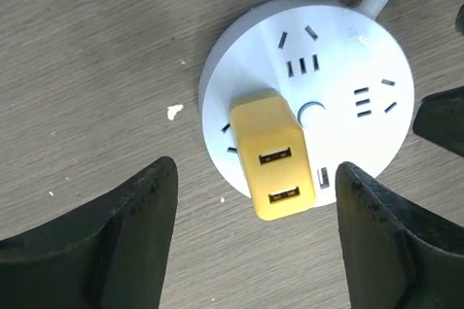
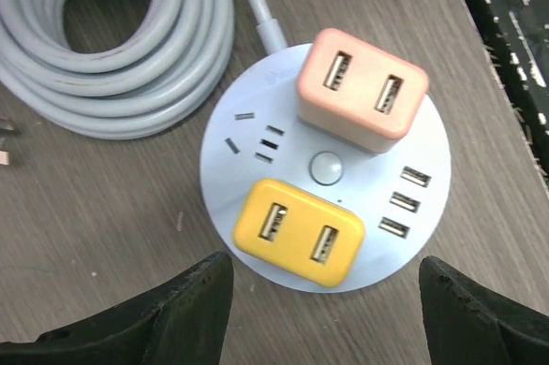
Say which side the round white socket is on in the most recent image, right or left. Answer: Right
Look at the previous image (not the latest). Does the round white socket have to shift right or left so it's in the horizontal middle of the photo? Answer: Left
